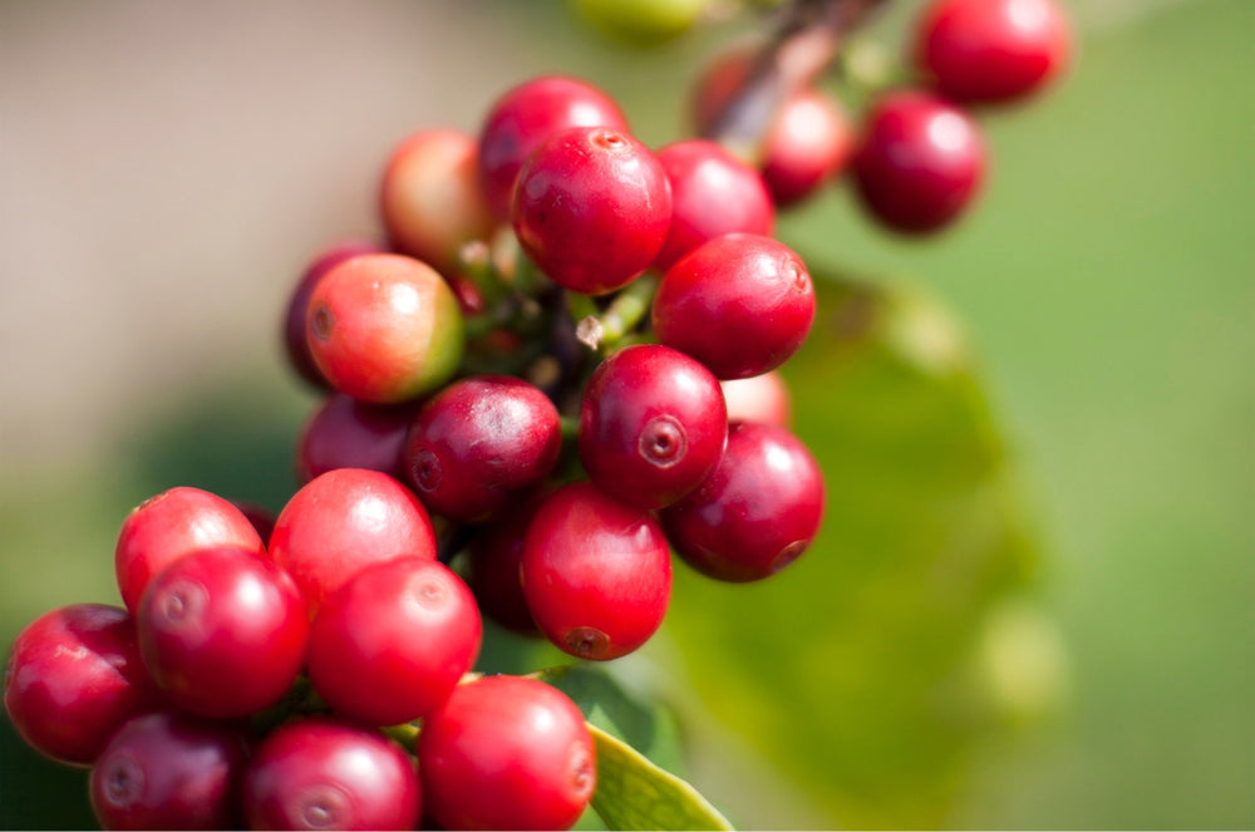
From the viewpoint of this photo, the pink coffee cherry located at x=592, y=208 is 5.7 inches away.
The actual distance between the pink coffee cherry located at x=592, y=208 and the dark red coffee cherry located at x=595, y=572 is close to 1.2 inches.
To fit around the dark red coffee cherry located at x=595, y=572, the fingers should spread 0.5 inches.
